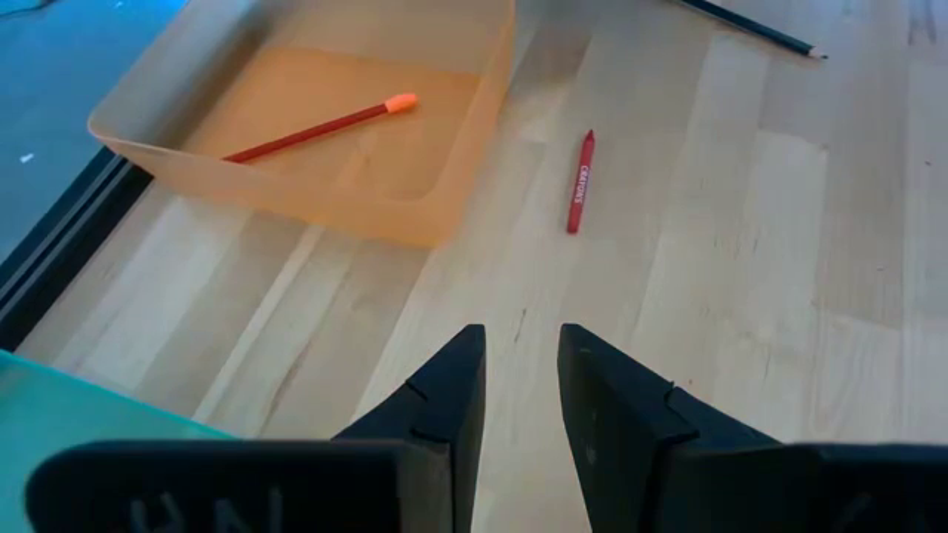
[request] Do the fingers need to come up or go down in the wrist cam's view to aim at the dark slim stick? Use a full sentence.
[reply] To point straight at the dark slim stick, the robot's hand shifts in its camera picture up.
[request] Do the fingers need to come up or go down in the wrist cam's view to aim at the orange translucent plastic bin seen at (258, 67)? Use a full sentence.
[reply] To point straight at the orange translucent plastic bin, the robot's hand shifts in its camera picture up.
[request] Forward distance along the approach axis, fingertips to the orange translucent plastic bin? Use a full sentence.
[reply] Projected onto the approach axis, the distance from the fingertips to the orange translucent plastic bin comes to 14.4 inches.
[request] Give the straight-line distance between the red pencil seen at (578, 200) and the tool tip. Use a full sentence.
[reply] The red pencil seen at (578, 200) sits 9.3 inches from the gripper's fingertips.
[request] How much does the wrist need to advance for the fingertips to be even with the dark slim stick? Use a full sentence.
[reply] The dark slim stick lies ahead of the gripper tips, along the gripper axis, by 12.7 inches.
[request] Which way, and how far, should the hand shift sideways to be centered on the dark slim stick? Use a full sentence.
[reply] Seen from the wrist camera, the dark slim stick is offset from the fingertips by 9.5 inches right.
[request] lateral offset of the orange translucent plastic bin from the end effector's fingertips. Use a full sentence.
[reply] Measured sideways from the fingers, the position of the orange translucent plastic bin is 8.2 inches left.
